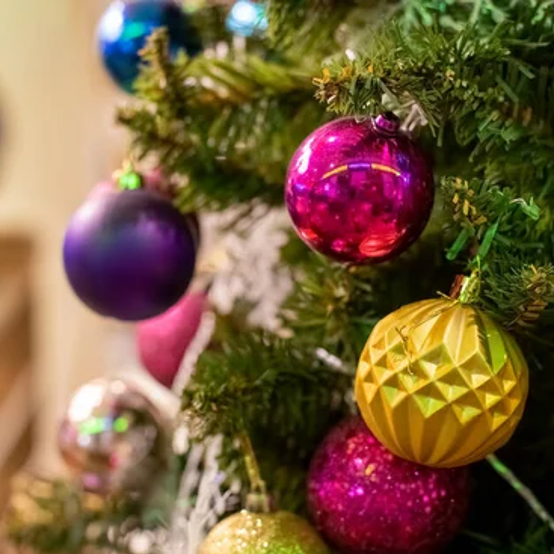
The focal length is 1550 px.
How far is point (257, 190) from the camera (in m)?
0.735
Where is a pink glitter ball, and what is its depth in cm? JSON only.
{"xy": [382, 500], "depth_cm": 65.5}
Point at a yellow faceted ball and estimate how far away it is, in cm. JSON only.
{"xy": [441, 384], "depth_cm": 60.0}
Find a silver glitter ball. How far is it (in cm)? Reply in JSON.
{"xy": [115, 437], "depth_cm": 82.8}
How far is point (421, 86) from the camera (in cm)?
59.8
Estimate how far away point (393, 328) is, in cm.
61.4
